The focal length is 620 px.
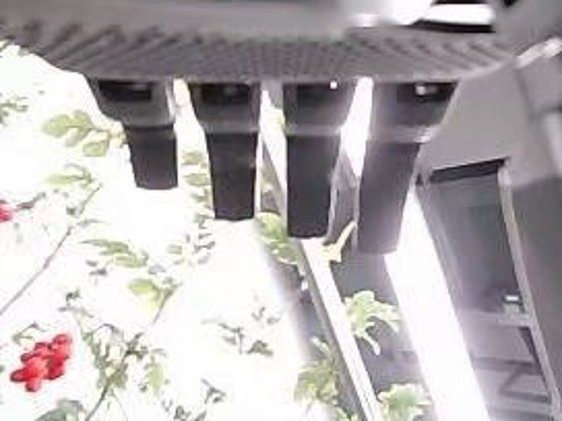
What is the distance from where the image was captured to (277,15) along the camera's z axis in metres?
0.065

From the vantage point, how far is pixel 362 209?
0.156 meters

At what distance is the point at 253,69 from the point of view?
86 mm

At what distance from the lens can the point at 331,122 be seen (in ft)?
0.462

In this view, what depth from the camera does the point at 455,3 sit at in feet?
0.212

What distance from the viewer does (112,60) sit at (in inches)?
3.20

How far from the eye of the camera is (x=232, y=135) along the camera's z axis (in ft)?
0.494

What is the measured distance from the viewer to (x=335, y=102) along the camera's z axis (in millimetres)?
136

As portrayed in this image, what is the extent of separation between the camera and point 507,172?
8.0 cm
